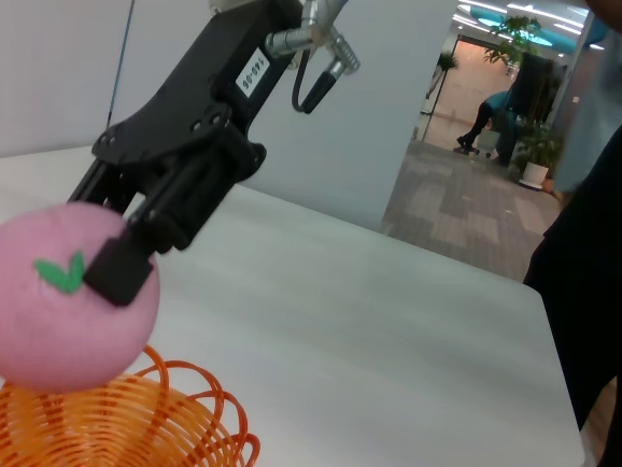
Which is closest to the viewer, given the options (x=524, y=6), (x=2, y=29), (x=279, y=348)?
(x=279, y=348)

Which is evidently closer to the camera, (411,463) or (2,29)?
(411,463)

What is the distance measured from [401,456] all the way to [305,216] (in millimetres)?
418

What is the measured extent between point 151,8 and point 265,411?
55.0 cm

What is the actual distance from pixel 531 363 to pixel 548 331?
0.294 feet

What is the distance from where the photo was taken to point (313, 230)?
694 mm

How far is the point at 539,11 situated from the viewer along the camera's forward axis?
11.931 feet

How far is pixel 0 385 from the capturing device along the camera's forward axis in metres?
0.311

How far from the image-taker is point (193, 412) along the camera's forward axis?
281 mm

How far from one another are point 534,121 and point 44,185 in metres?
3.739

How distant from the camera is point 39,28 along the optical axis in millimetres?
615

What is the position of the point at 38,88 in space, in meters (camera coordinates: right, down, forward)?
(-0.267, -0.142, 0.643)

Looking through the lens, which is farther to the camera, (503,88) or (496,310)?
(503,88)

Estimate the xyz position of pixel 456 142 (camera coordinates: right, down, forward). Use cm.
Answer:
(88.2, -55.2, 399.7)

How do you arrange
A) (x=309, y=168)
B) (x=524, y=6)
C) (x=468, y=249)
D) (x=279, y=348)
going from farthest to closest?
(x=524, y=6) > (x=468, y=249) > (x=309, y=168) > (x=279, y=348)

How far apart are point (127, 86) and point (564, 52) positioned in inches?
135.71

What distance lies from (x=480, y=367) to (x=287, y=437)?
200mm

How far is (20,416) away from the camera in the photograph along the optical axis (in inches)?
9.90

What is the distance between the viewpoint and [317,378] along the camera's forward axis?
39.8 centimetres

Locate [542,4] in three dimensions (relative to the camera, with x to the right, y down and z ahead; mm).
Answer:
(1262, -1248, 3625)

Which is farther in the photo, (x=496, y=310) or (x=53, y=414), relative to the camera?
(x=496, y=310)

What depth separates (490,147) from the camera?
157.67 inches

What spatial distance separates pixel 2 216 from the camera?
49.9 centimetres
